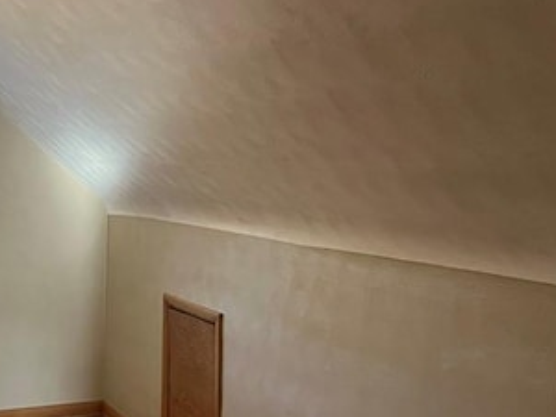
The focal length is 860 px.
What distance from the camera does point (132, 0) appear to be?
2295 millimetres

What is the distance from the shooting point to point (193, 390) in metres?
3.69

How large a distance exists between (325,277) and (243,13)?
109 centimetres

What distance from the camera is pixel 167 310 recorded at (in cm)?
394

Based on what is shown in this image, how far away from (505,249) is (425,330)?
1.34ft

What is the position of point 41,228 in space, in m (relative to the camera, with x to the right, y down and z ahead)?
(-1.26, 0.10, 4.53)

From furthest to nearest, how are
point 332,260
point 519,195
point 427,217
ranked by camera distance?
point 332,260 → point 427,217 → point 519,195

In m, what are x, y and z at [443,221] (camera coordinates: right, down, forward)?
(0.40, 0.04, 2.19)

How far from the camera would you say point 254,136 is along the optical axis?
2.50 m

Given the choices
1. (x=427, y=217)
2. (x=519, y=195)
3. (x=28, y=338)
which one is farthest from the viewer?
(x=28, y=338)

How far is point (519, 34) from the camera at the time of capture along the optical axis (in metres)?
1.52

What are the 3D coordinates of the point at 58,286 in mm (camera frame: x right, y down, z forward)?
(-1193, 420, 4593)

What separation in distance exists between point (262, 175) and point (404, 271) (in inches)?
21.4

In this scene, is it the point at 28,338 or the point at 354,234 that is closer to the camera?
the point at 354,234

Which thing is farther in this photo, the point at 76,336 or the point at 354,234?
the point at 76,336

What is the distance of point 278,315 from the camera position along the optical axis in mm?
3086

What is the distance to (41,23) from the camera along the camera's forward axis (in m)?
2.87

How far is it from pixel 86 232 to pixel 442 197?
114 inches

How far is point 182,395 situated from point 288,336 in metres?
0.96

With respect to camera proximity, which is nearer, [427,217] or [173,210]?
[427,217]

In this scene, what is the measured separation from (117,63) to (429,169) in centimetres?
114

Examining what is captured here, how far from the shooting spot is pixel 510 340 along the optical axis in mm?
2150

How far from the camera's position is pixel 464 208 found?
6.85 ft
